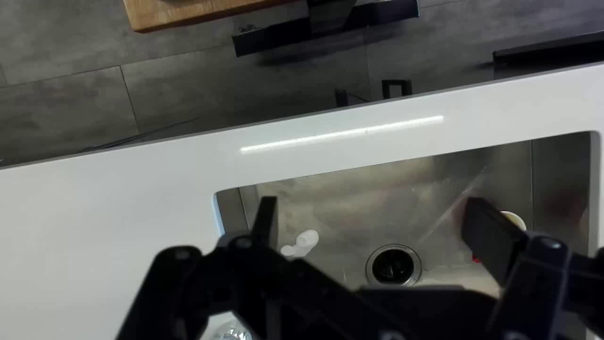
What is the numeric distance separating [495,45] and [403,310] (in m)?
1.486

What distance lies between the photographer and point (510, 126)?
0.475 m

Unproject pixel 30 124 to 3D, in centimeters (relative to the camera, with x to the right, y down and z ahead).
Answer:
(-112.8, -19.2, 142.6)

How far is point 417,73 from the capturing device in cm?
133.3

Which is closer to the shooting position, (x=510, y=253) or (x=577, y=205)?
(x=510, y=253)

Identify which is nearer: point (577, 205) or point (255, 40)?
point (577, 205)

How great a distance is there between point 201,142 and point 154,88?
40.46 inches

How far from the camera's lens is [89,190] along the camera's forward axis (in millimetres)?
521

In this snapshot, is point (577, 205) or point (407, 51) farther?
point (407, 51)

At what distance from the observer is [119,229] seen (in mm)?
536

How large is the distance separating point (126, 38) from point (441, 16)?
1190 mm

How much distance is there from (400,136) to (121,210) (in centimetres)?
43.1

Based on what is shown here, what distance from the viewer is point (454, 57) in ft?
4.318

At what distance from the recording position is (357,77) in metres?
1.343

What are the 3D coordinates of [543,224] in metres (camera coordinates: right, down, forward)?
(0.446, 0.100, 0.647)

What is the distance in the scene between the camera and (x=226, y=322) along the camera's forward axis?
0.572m

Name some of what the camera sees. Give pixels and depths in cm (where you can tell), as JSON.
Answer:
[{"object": "sink", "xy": [330, 198], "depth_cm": 69.0}, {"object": "clear bottle", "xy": [232, 331]}]

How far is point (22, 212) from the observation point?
1.751 ft
